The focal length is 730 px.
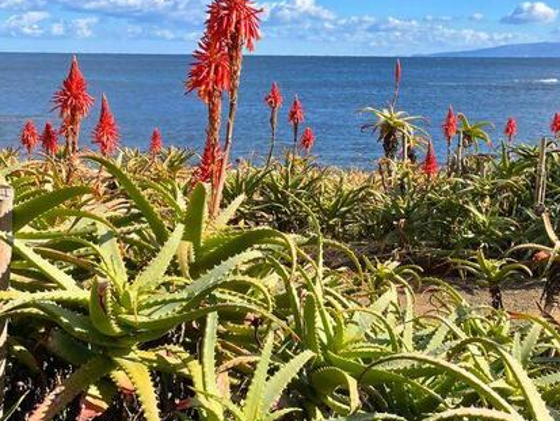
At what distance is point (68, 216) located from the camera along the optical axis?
2.55 m

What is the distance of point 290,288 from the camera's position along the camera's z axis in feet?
7.14

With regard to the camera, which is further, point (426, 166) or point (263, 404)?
point (426, 166)

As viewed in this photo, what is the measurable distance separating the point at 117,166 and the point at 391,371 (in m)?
0.96

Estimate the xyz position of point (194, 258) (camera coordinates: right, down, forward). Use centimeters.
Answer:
(-24, 14, 228)

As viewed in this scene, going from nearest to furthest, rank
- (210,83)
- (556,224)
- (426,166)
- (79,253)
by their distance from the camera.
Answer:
1. (79,253)
2. (210,83)
3. (556,224)
4. (426,166)

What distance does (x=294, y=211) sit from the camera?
7901 millimetres

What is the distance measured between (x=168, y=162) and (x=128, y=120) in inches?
1317

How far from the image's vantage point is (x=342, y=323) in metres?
2.15

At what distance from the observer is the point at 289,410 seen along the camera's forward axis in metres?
1.97

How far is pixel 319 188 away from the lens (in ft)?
27.8

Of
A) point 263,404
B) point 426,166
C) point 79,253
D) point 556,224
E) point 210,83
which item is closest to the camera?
point 263,404

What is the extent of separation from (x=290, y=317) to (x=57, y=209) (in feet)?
2.56

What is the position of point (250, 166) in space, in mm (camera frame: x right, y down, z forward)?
(-324, -524, 8863)

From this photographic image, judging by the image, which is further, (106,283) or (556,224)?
(556,224)

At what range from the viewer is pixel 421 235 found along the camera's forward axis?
7.22 m

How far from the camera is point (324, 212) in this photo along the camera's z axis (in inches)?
312

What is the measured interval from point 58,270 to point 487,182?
19.9 feet

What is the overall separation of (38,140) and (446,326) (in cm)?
853

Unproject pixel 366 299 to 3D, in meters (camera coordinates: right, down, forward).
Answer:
(0.39, 0.39, 3.26)

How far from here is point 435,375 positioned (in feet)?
6.98

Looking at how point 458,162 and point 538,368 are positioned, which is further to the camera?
point 458,162

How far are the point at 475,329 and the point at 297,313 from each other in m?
0.82
